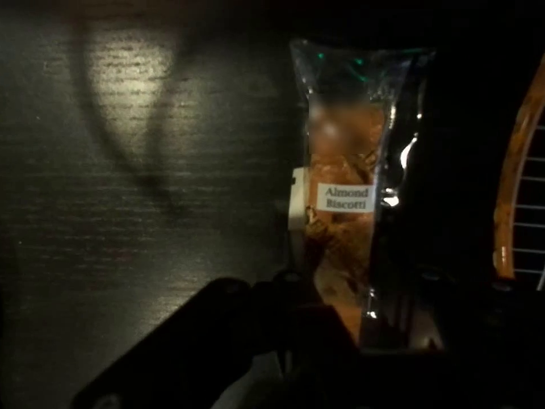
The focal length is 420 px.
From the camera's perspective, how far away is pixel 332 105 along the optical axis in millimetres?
128

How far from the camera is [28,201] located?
178mm

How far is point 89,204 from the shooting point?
177 millimetres

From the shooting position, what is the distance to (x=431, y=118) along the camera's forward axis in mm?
159

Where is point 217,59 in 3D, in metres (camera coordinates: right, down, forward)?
(-0.021, -0.054, 0.154)

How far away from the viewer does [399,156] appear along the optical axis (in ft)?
0.54

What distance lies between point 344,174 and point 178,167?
72mm

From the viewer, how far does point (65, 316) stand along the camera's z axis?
0.20 meters

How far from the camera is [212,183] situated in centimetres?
17.2

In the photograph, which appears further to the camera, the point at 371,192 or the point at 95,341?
the point at 95,341

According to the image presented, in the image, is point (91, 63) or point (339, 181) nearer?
point (339, 181)

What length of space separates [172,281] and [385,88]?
0.405ft

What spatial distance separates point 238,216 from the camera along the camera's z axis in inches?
6.97

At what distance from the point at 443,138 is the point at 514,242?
0.173ft

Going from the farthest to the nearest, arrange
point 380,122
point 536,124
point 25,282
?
point 25,282 → point 536,124 → point 380,122

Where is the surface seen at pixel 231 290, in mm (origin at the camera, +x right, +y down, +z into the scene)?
(-12, 24, 118)

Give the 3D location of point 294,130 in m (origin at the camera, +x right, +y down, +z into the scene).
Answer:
(0.009, -0.029, 0.163)

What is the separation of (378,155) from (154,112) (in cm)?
8.8

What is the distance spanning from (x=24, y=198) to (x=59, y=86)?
5.3 cm

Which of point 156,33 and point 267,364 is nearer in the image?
point 156,33

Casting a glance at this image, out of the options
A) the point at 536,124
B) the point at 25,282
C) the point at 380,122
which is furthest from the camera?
the point at 25,282

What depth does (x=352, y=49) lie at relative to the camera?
0.15 meters
